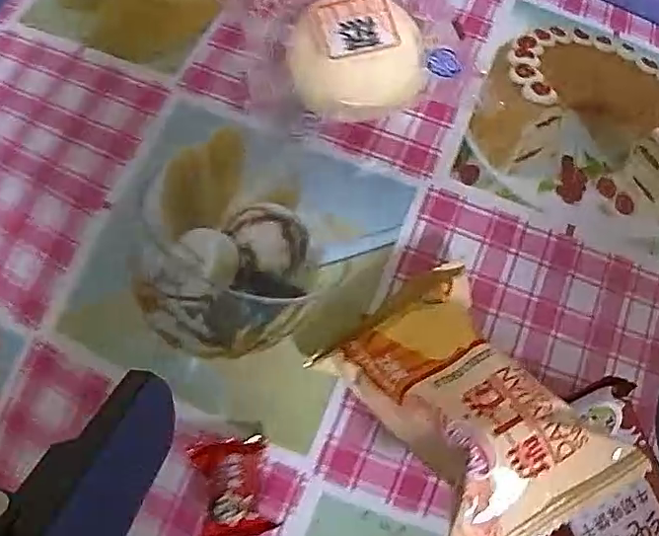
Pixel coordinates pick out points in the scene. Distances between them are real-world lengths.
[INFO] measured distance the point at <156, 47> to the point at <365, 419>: 20 cm
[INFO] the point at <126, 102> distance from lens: 26 cm
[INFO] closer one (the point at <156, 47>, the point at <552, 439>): the point at <552, 439>
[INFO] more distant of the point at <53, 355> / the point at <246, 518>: the point at <53, 355>
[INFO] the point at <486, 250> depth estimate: 24 cm
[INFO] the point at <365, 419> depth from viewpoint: 22 cm
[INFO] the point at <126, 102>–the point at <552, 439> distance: 23 cm
